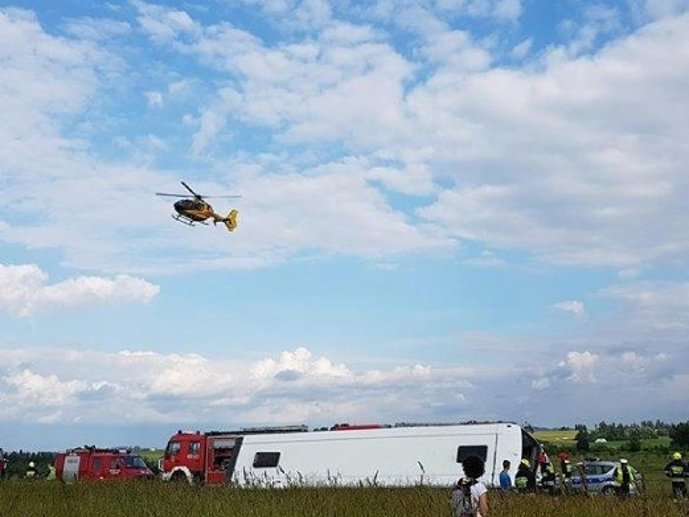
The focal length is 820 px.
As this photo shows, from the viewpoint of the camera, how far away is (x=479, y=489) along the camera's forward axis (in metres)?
7.15

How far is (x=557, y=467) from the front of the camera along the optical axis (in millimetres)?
34708

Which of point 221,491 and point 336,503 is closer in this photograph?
point 336,503

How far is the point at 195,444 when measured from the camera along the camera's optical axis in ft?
119

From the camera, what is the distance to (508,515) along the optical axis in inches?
368

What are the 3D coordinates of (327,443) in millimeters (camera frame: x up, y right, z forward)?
(-6452, -581, 28351)

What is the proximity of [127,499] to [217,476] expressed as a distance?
81.5 feet

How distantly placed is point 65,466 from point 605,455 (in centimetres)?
4735

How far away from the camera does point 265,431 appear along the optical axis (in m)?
31.1

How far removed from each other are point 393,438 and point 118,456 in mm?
15823

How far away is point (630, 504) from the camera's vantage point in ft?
29.9

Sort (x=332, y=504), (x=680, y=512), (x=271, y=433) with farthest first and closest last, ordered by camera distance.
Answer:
(x=271, y=433) → (x=332, y=504) → (x=680, y=512)

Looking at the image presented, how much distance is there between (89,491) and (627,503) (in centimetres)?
766

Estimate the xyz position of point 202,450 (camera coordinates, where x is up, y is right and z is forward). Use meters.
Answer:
(-8.39, -6.14, 35.86)

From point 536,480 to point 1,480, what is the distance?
14.3 metres

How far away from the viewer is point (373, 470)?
87.5ft

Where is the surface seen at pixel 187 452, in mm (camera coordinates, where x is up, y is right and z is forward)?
(-8613, -6913, 36334)

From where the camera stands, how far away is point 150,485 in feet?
45.2

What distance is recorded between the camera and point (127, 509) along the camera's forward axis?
383 inches

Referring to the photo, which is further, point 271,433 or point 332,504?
point 271,433

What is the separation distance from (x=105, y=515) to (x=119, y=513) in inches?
6.1

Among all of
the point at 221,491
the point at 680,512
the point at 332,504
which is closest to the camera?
the point at 680,512
